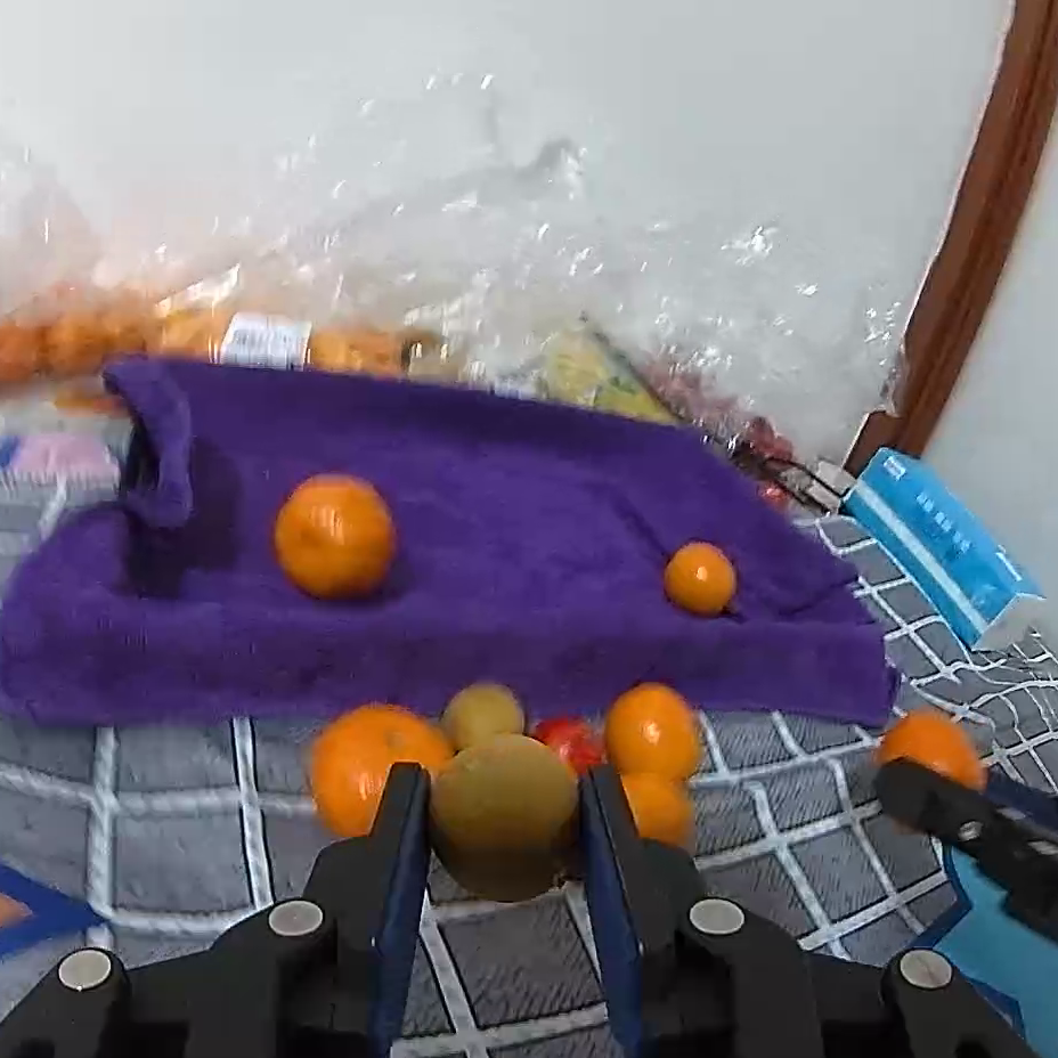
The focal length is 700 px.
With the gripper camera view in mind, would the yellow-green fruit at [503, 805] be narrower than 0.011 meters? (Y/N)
N.

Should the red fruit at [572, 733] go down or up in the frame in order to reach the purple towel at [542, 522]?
up

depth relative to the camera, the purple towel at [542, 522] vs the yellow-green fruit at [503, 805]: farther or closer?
farther

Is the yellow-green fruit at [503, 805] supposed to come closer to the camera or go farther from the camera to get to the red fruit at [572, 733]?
farther

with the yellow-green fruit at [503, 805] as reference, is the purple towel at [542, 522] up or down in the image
up

